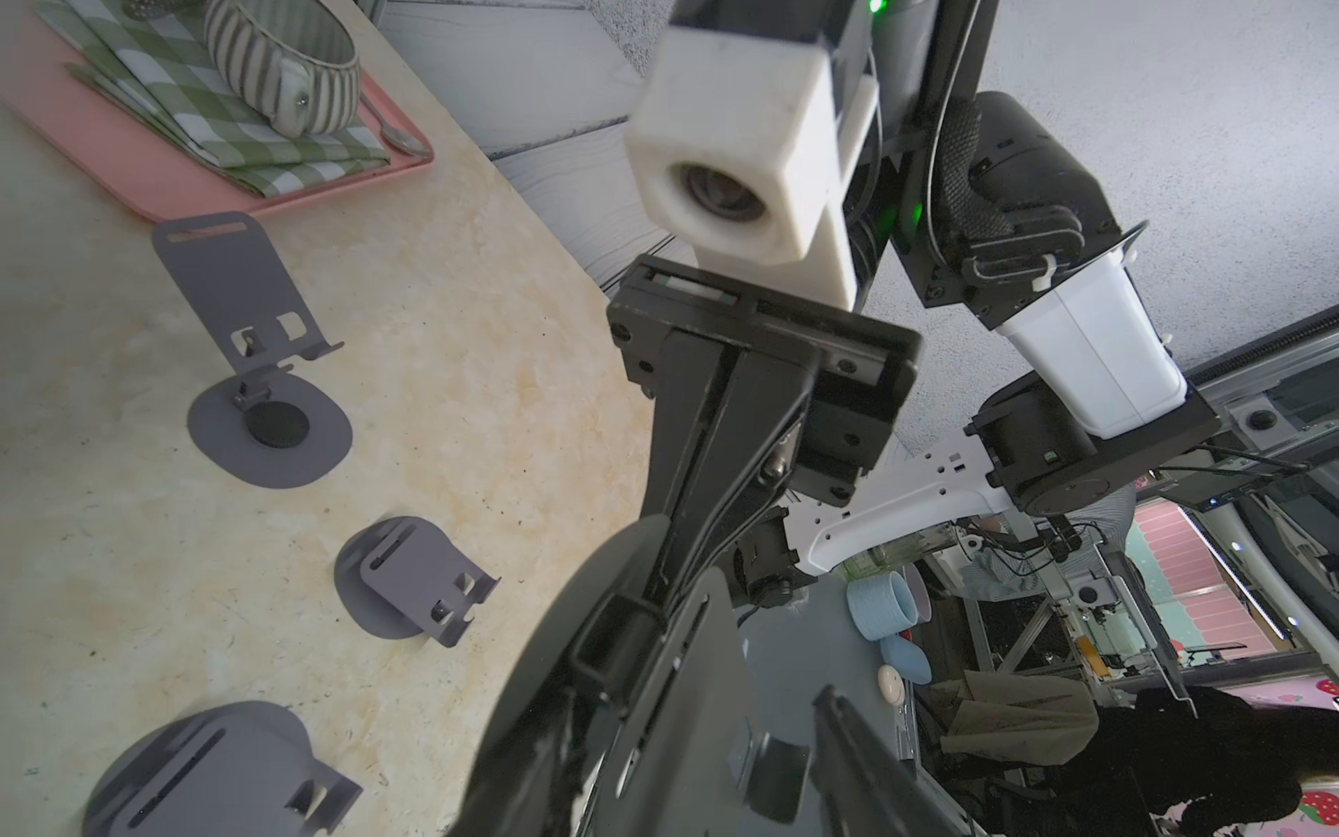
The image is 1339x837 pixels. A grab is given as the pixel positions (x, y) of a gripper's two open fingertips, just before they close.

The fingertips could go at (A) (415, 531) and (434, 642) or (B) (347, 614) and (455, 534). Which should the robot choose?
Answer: B

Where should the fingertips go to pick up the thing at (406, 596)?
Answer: [[398, 646], [444, 527]]

